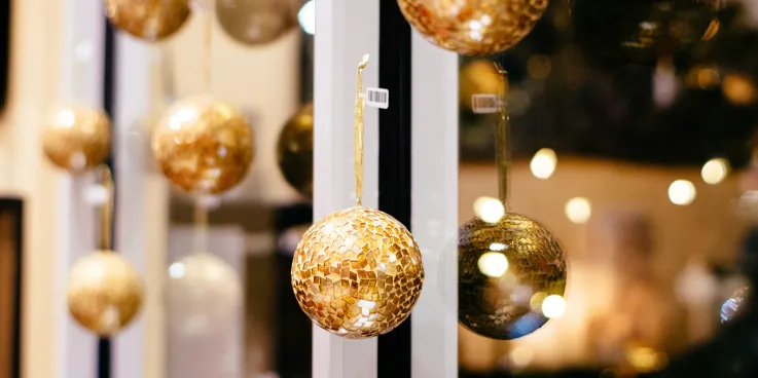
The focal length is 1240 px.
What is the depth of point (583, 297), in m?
0.893
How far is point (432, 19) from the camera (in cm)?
69.9
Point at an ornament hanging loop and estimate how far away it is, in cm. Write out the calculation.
Pixel: (359, 131)
Edge pixels: (358, 204), (364, 54)
Apparent size = √((364 - 358)² + (204 - 54)²) = 150 px
Actual size ≈ 9.6 cm
Distance from the camera = focal length · actual size / apparent size = 1240 · 9.6 / 150 = 79.4 cm
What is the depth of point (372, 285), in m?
0.729
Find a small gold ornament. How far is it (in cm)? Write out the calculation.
Pixel: (358, 263)
Edge pixels: (356, 337), (364, 55)
Apparent size = √((364 - 356)² + (337 - 55)²) = 282 px
Actual size ≈ 16.7 cm
Distance from the camera = focal length · actual size / apparent size = 1240 · 16.7 / 282 = 73.4 cm
